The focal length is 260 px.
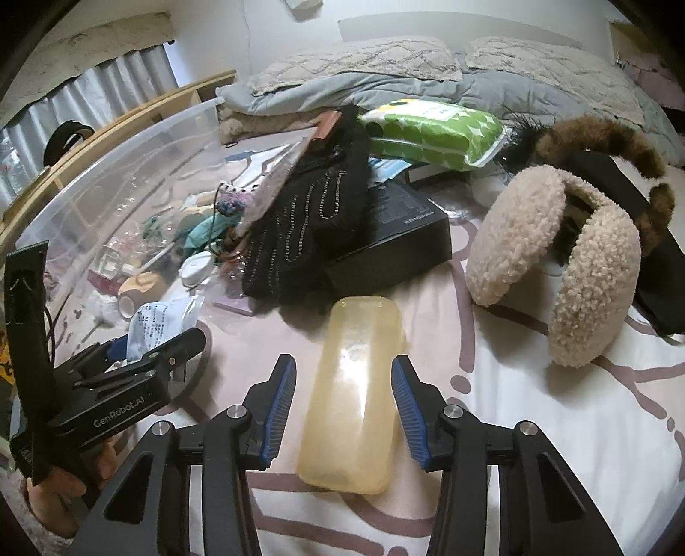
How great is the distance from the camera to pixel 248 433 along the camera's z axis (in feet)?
0.23

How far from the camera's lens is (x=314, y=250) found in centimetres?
17.0

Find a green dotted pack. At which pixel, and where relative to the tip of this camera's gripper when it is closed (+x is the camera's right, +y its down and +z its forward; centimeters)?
[433, 128], offset (8.9, -20.6, 9.1)

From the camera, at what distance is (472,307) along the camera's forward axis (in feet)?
0.59

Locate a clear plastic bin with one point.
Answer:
(129, 163)

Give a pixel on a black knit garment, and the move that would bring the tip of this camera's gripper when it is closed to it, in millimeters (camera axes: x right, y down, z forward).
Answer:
[308,223], offset (-25, -85, 45)

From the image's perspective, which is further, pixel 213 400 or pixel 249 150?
pixel 249 150

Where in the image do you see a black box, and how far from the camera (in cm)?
(403, 231), 18.2 cm

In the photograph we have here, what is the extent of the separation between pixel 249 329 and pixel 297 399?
82mm

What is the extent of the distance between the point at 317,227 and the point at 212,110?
0.35 m

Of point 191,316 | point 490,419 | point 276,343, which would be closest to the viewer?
point 490,419

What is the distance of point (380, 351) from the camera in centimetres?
14.1

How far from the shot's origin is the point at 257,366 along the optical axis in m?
0.19

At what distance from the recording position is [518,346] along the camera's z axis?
0.15 m

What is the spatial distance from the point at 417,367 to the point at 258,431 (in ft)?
0.39

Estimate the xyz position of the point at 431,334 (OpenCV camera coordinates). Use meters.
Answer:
(0.060, 0.028, 0.177)

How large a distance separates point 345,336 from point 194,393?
0.14 meters

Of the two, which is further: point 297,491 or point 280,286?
point 280,286

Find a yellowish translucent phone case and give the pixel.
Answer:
(351,402)

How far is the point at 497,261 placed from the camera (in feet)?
0.42

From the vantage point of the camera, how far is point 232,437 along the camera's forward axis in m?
0.07

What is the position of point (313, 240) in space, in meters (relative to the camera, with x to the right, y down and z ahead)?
(-0.020, -0.036, 0.171)
